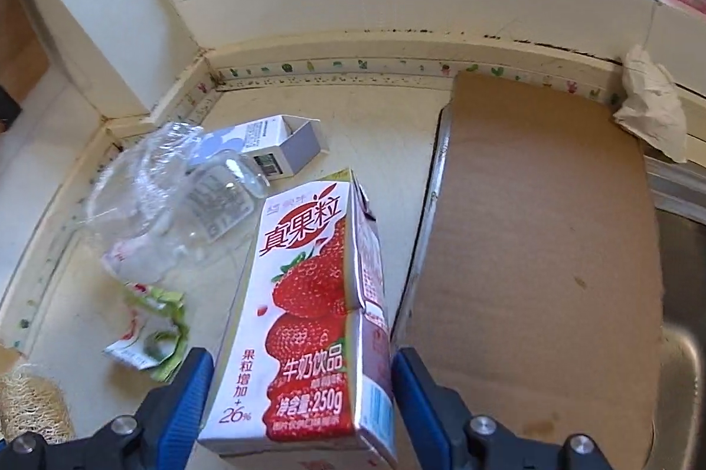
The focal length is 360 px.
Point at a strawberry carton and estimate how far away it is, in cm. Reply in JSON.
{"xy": [302, 395], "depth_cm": 9.2}
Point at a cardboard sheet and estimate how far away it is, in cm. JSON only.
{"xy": [538, 302], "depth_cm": 16.7}
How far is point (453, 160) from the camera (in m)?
0.223
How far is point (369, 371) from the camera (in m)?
0.095
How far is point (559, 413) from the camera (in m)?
0.138
